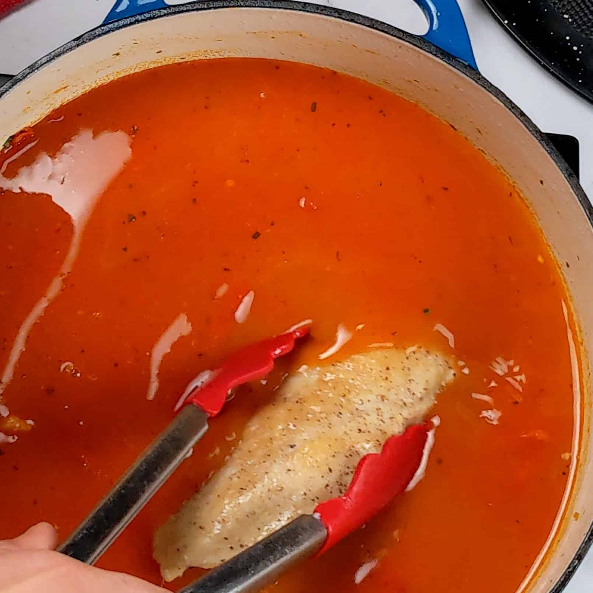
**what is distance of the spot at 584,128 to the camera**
56.1 centimetres.

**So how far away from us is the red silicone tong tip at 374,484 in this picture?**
46.7 centimetres.

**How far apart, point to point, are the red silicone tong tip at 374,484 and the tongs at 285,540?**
5.3 centimetres.

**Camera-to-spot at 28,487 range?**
48.2 centimetres.

